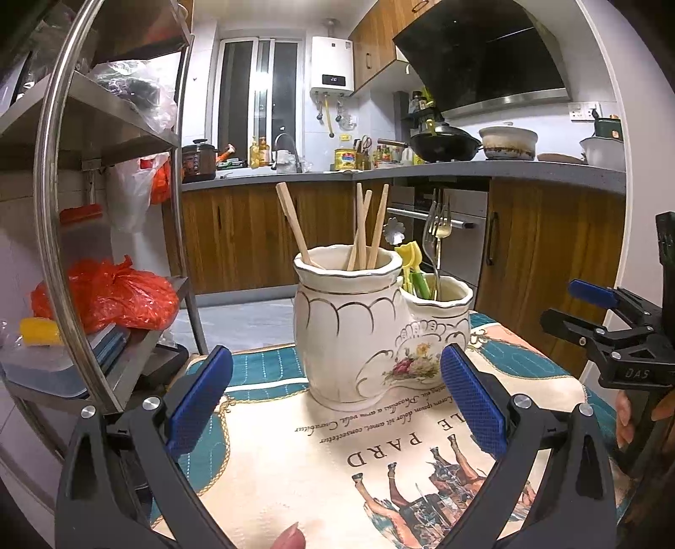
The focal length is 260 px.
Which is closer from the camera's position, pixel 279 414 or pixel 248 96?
pixel 279 414

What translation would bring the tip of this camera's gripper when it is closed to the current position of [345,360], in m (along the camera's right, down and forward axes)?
(0.008, 0.025, 0.050)

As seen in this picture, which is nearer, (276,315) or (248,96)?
(276,315)

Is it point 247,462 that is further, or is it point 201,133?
point 201,133

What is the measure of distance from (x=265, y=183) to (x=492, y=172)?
1222mm

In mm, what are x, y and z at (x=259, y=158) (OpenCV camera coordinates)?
(-593, -930, 1842)

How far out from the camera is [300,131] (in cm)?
188.6

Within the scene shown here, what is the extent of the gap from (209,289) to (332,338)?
5.091ft

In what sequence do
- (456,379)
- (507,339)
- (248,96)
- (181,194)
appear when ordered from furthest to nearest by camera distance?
(248,96) > (181,194) > (507,339) > (456,379)

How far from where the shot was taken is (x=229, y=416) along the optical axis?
0.194 metres

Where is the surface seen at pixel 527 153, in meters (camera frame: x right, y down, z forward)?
(0.682, -0.435, 0.652)

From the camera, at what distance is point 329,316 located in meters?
0.177

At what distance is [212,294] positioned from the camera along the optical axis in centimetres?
152.6

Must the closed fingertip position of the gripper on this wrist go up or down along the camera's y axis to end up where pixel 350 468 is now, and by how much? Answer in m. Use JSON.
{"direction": "down", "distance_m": 0.105}

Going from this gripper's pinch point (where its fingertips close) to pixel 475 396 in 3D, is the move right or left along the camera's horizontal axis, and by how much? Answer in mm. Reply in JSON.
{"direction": "right", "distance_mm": 48}

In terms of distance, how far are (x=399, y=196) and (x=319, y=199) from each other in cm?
60.7

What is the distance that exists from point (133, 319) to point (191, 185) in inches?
47.00

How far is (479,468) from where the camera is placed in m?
0.135

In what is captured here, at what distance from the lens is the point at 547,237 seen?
43.9cm

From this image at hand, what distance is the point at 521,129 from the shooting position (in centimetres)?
61.7

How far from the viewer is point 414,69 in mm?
1121

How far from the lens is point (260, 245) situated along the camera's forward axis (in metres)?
1.522

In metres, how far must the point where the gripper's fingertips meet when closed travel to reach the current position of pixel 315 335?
0.055

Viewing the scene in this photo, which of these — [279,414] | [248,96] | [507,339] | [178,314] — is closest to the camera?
[279,414]

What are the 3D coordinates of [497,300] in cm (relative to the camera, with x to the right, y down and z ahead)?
(45.5, 6.4, 62.2)

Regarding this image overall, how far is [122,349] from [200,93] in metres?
1.961

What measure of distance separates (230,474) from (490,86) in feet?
5.012
